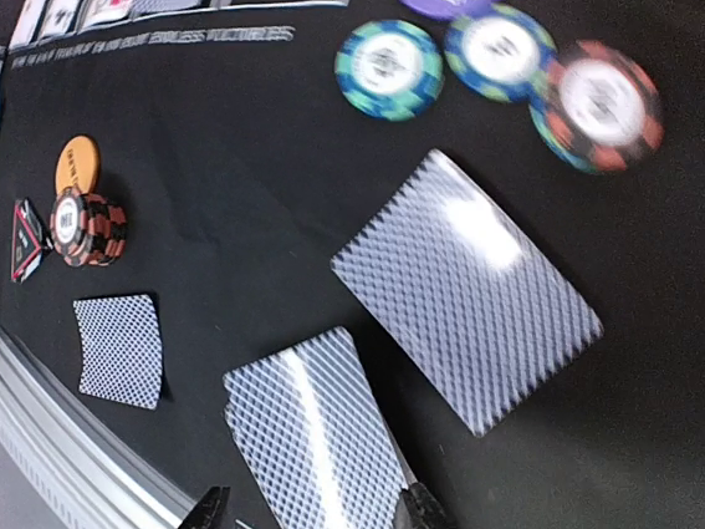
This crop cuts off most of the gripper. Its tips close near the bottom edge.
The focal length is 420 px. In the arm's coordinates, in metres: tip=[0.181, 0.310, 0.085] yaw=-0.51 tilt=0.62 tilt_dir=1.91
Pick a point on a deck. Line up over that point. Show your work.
Deck: pixel (301, 440)
Going straight down, the gripper lands at: (390, 426)
Error right in the picture ≈ -0.034 m
Error up in the picture ≈ -0.010 m
Picture right, in the arm's axes = (cos(yaw), sin(yaw)) = (cos(-0.51), sin(-0.51)) = (0.873, -0.488)
Picture up, in the arm's axes = (-sin(yaw), cos(yaw)) = (0.488, 0.873)
Move = error right · picture right + error up · picture up = -0.034 · (0.873, -0.488) + (-0.010) · (0.488, 0.873) = (-0.035, 0.008) m
Goal = tip + move = (0.181, 0.310) + (-0.035, 0.008) = (0.146, 0.318) m
Distance to move = √((-0.035)² + 0.008²) = 0.036 m
Already lined up (within 0.02 m)? 0.036 ≥ 0.02, so no
